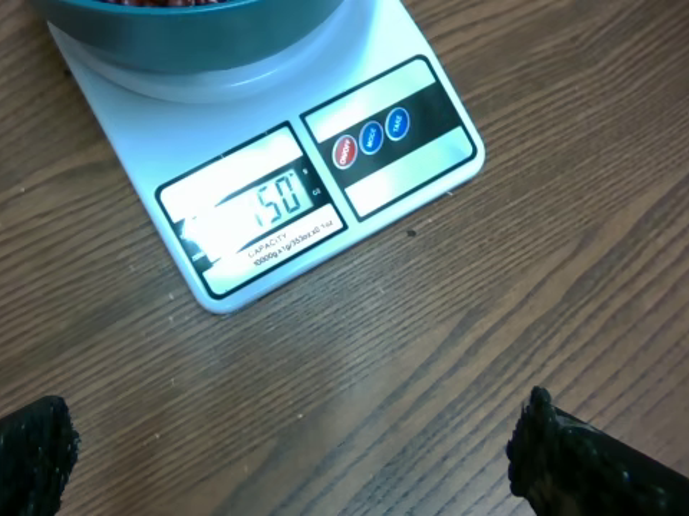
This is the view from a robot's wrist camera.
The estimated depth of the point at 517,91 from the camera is 25.4 cm.
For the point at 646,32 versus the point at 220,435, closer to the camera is the point at 220,435.
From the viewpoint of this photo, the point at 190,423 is 20.1 cm away.
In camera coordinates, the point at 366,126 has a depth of 21.7 cm.
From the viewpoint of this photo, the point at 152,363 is 20.3 cm away.
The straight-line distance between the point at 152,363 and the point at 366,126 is 14.5 cm.
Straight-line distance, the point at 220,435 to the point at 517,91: 22.7 cm.
